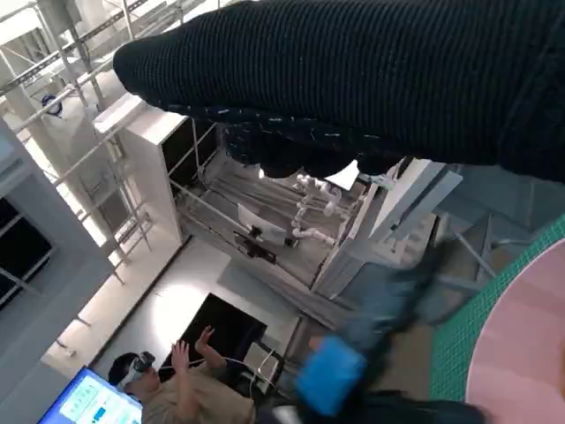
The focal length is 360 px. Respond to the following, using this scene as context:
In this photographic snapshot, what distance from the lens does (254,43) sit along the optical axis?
6.8 cm

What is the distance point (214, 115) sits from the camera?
0.079 m

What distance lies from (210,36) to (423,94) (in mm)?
43

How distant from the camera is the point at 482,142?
0.205ft

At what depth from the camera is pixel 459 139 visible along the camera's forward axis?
6.3 cm

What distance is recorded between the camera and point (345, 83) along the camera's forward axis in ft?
0.214

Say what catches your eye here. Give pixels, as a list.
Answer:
- person [177, 389]

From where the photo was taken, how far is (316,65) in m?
0.066

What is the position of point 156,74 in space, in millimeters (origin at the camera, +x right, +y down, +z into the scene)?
(-27, -30, 77)

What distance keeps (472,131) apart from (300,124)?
1.25 inches

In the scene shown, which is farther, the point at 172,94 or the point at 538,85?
the point at 172,94

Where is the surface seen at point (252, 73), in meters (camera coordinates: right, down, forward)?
(-0.006, -0.027, 0.070)

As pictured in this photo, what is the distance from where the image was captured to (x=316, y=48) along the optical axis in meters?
0.065

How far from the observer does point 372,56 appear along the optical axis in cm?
6.2

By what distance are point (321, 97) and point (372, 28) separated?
14 mm

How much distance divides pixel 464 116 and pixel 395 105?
0.012m
